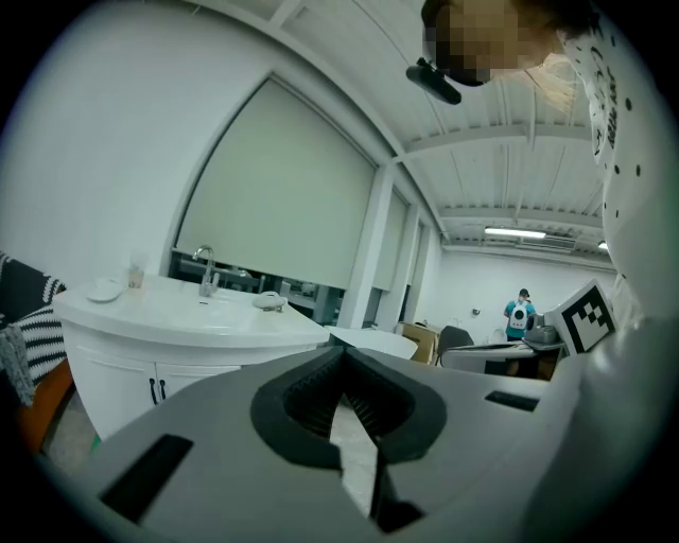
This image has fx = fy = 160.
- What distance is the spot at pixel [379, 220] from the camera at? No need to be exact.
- 177 cm.
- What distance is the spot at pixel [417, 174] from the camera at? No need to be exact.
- 194 cm.
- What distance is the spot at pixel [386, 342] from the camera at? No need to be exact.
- 152 cm.
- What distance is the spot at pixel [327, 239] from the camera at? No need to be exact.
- 148 cm.
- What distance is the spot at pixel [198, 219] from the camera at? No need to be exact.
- 76 cm.
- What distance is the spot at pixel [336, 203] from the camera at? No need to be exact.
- 149 cm.
